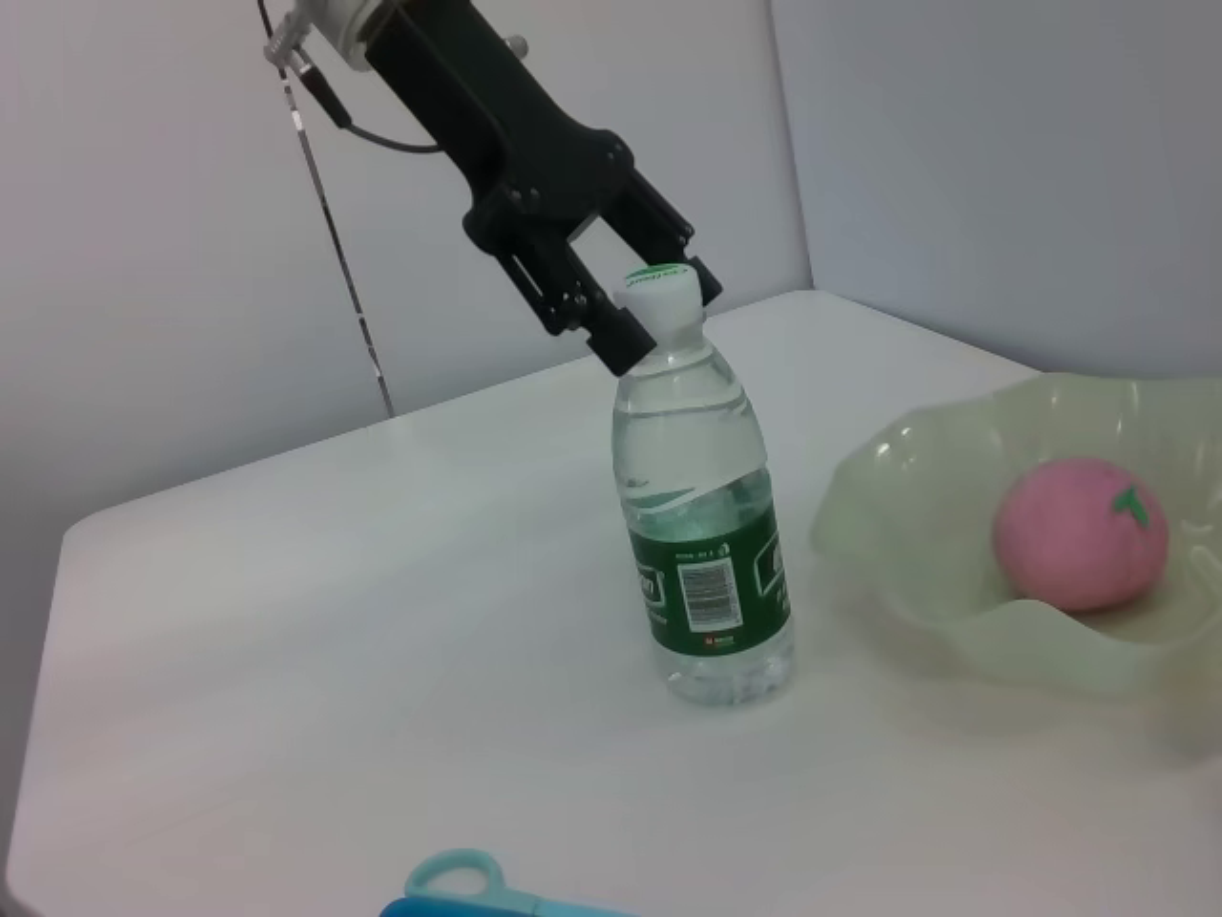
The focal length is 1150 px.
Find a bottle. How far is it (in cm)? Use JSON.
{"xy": [705, 545], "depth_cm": 44.0}
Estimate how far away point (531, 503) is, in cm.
69.0
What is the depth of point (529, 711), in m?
0.502
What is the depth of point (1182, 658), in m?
0.384
